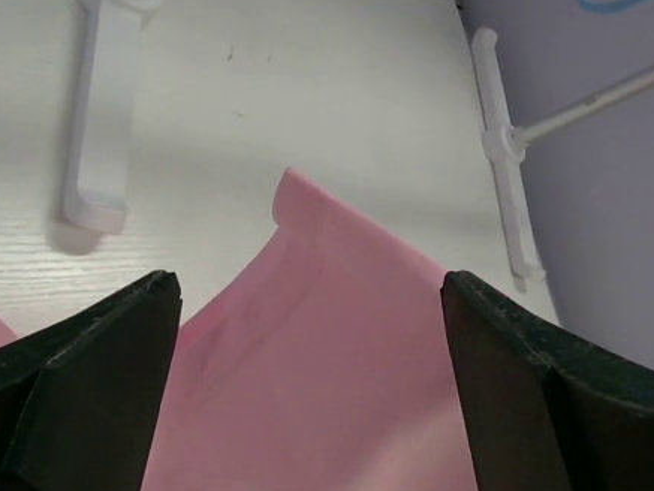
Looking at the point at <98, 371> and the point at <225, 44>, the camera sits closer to the point at <98, 371>.
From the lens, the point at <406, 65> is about 67 centimetres away.
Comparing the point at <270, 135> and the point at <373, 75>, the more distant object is the point at <373, 75>.
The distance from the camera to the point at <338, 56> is 58 centimetres.
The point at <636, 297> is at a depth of 74 centimetres.
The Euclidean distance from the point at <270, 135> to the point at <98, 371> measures 39 centimetres.
